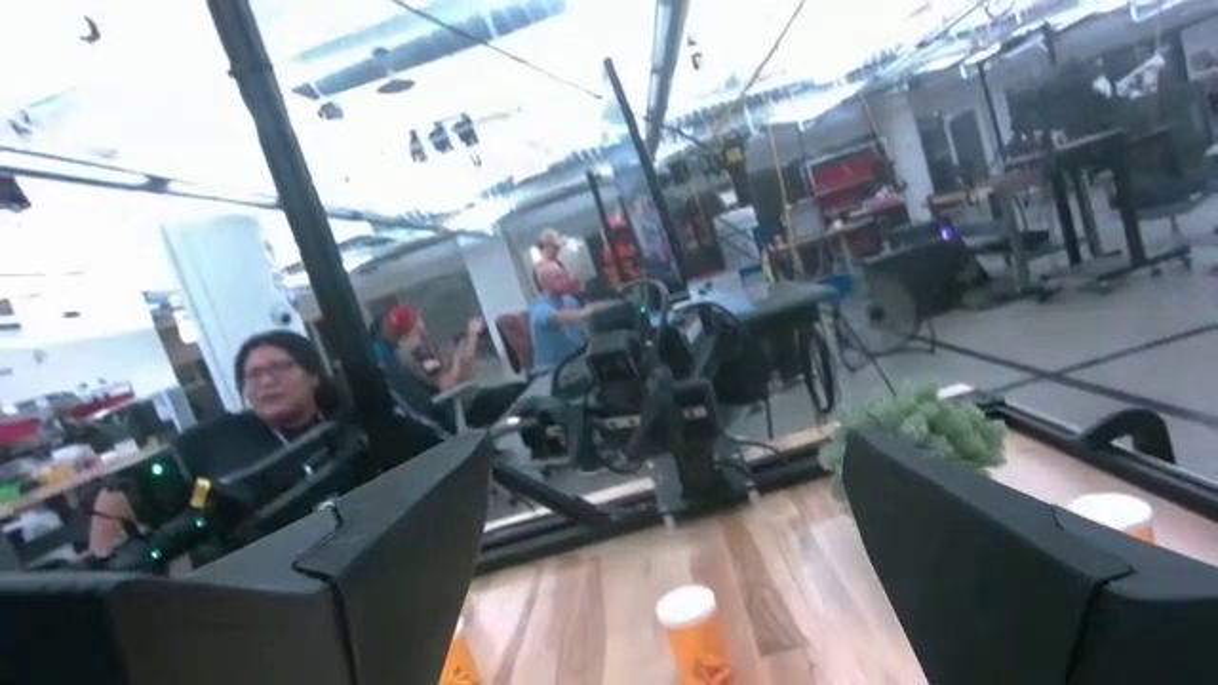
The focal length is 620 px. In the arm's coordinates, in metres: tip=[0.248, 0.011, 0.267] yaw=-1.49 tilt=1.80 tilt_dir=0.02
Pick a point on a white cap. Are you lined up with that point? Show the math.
White cap: pixel (687, 606)
Going straight down, the gripper lands: below the image
Offset right in the image ≈ -0.014 m
Offset up in the image ≈ 0.330 m
Image right, in the arm's axes = (cos(yaw), sin(yaw)) = (cos(-1.49), sin(-1.49)) = (0.081, -0.997)
Image up, in the arm's axes = (-sin(yaw), cos(yaw)) = (0.997, 0.081)
Move = offset right · image right + offset up · image up = -0.014 · (0.081, -0.997) + 0.330 · (0.997, 0.081) = (0.328, 0.041) m
Target = tip + move = (0.248, 0.011) + (0.328, 0.041) = (0.576, 0.052) m
Distance to move = √(0.328² + 0.041²) = 0.331 m
Lined up (within 0.02 m)? 0.331 ≥ 0.02, so no
